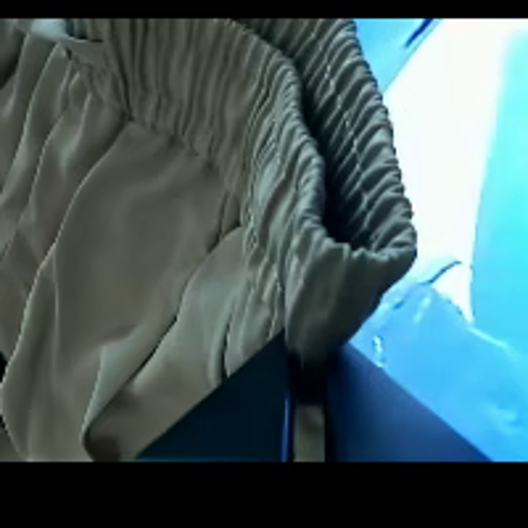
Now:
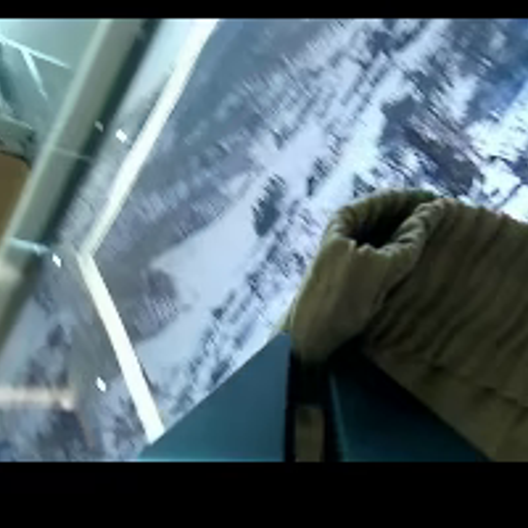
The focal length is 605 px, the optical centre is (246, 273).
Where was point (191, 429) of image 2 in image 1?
on the gripper
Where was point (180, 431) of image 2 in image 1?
on the gripper
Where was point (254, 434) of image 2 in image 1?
on the gripper
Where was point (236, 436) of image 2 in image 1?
on the gripper
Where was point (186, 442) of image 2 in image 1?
on the gripper
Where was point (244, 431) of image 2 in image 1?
on the gripper
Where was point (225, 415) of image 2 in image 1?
on the gripper
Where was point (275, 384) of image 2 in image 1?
on the gripper
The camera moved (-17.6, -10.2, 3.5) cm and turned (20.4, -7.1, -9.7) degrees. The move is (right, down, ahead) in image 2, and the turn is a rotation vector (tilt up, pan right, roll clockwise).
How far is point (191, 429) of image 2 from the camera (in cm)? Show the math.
Match in image 1: it moves with the camera, so can't triangulate
Estimated depth: about 10.9 cm
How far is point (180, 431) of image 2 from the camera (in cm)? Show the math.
Match in image 1: it moves with the camera, so can't triangulate
Estimated depth: about 10.6 cm
